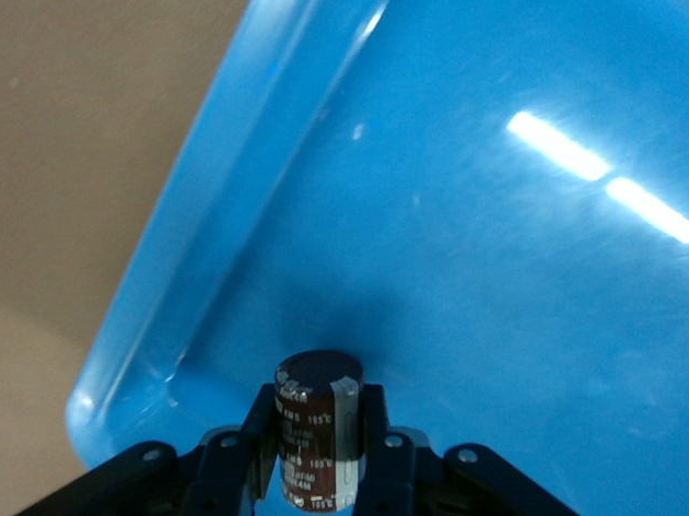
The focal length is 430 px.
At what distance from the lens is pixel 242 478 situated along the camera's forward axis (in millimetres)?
95

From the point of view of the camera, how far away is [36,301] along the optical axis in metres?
0.169

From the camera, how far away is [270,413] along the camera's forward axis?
0.138 meters

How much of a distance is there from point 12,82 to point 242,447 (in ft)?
0.456

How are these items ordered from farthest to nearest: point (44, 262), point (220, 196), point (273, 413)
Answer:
point (44, 262), point (273, 413), point (220, 196)

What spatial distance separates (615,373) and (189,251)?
15.7 centimetres

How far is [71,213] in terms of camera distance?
155mm

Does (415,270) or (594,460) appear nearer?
(415,270)

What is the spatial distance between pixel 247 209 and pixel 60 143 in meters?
0.070

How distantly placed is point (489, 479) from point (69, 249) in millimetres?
161

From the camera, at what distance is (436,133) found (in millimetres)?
132

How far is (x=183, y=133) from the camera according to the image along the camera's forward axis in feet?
0.464

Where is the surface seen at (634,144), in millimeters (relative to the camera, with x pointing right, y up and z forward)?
(89, 35, 129)

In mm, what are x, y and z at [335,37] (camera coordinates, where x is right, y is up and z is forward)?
(-3, 62, 119)

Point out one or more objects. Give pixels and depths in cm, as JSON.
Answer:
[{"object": "tray floor", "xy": [487, 271], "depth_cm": 14.7}, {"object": "dark brown electrolytic capacitor", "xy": [319, 429], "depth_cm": 13.1}]

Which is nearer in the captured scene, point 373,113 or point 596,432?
point 373,113

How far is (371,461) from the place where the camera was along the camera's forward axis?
0.359 feet

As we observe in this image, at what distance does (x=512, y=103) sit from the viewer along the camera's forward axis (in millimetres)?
127
